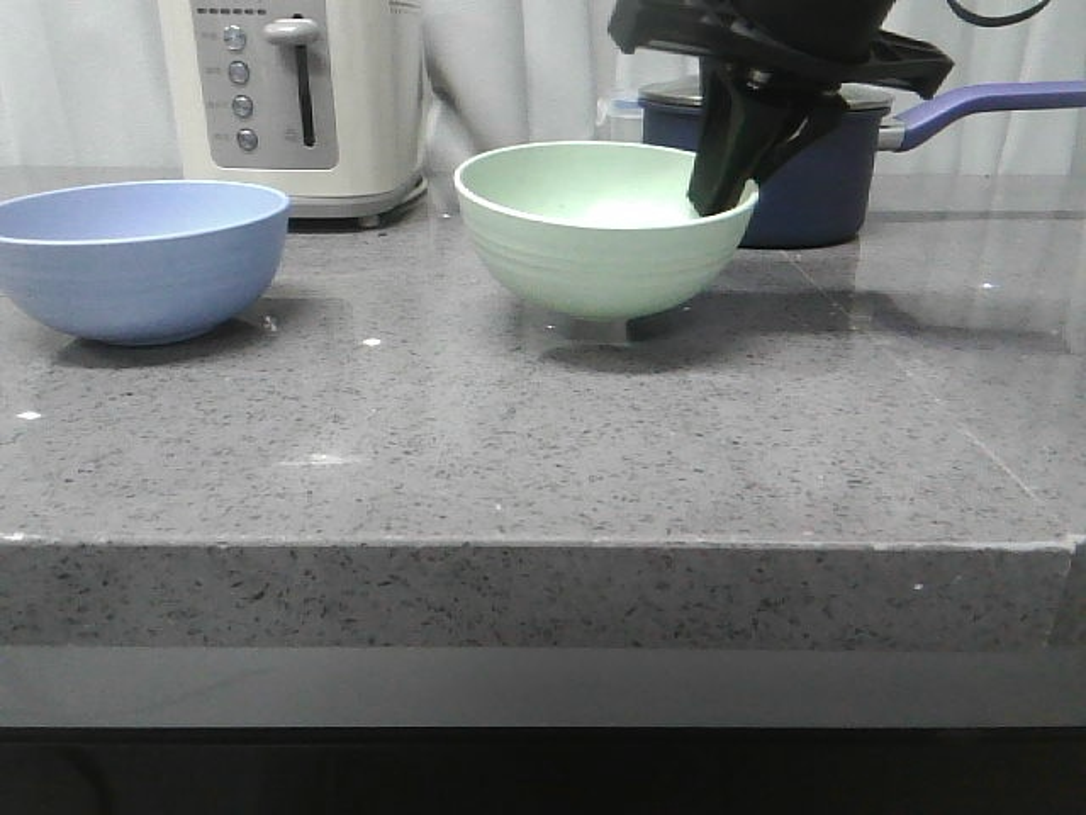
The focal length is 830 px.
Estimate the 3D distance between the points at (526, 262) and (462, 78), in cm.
57.1
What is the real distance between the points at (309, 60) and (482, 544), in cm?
41.3
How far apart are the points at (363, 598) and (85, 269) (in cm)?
18.6
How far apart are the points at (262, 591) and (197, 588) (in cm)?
1.9
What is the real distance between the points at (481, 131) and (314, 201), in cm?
33.4
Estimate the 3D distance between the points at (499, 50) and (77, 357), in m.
0.58
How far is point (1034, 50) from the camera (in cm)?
78.0
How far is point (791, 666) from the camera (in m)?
0.29
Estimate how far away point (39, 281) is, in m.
0.33
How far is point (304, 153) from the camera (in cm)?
55.5
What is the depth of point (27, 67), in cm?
79.1
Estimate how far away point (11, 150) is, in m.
0.83
